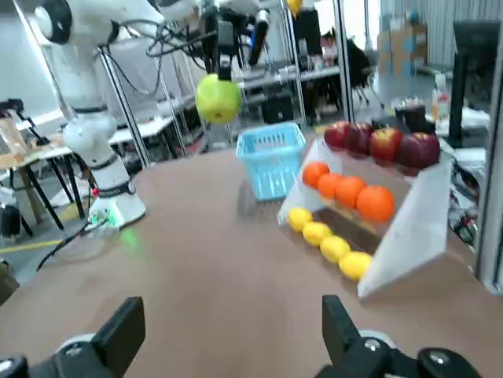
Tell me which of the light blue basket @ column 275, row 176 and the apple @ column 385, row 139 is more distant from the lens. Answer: the light blue basket
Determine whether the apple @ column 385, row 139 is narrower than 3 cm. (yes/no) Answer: no
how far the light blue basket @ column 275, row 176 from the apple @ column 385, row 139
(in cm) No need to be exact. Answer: 44 cm
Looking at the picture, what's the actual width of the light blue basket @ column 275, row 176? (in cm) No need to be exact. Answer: 18 cm
